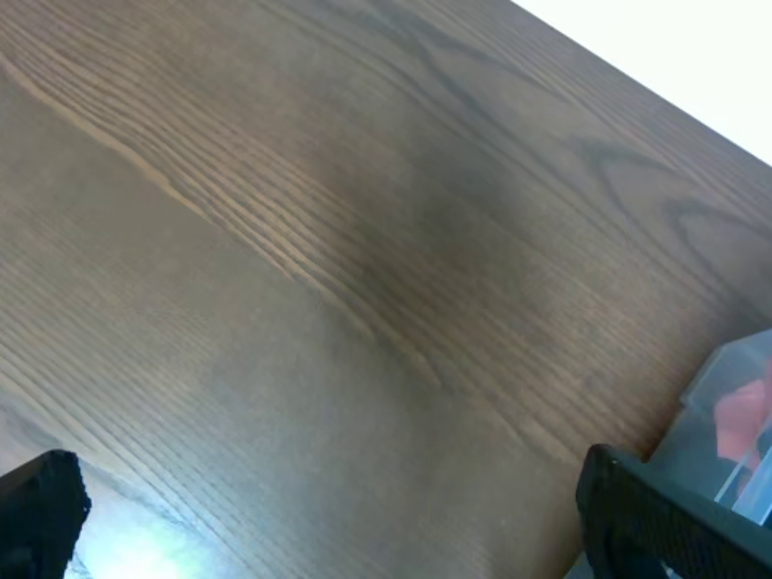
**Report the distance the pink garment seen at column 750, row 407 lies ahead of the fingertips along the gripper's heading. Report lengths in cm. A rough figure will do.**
Looks like 19 centimeters.

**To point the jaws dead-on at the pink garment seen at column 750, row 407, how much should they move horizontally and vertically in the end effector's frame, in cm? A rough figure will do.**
It's 27 centimeters right and 13 centimeters down in the gripper's frame.

